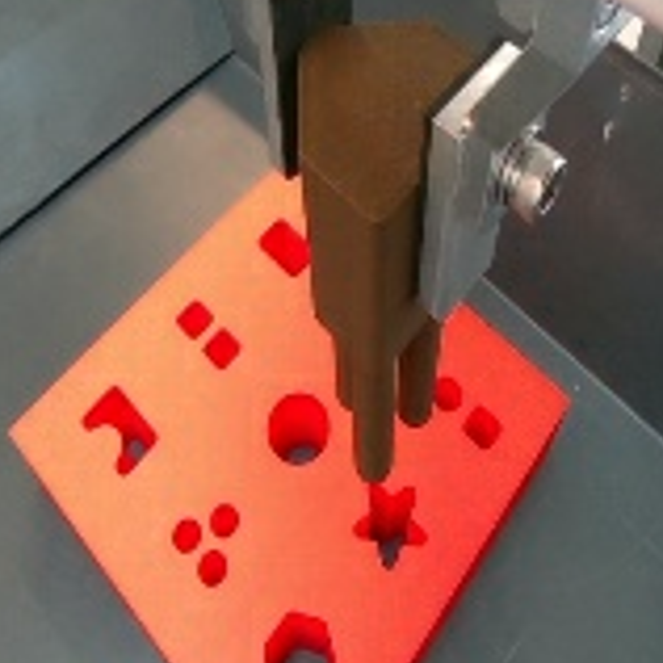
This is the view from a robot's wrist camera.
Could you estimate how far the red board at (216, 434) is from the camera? 36.9 cm
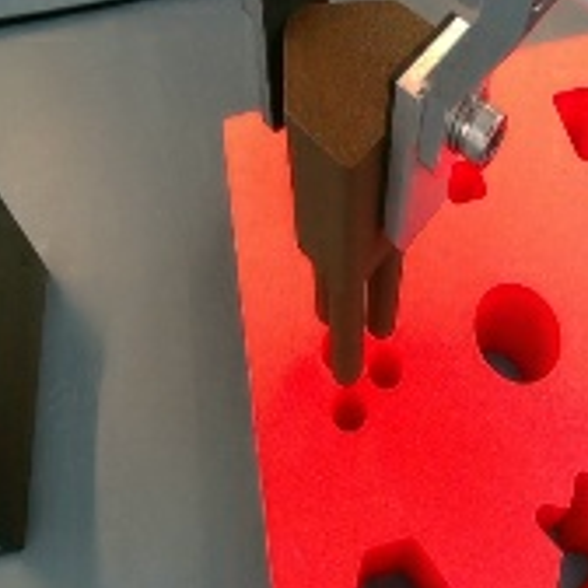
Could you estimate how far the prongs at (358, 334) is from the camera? 18.1 cm
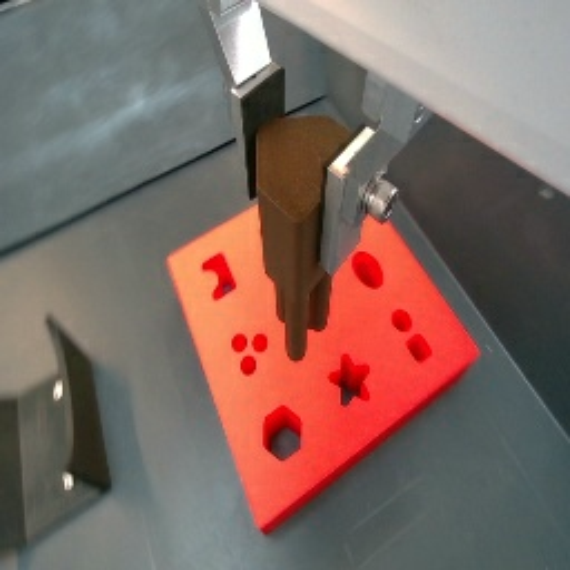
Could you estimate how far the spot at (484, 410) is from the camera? 34.2 cm
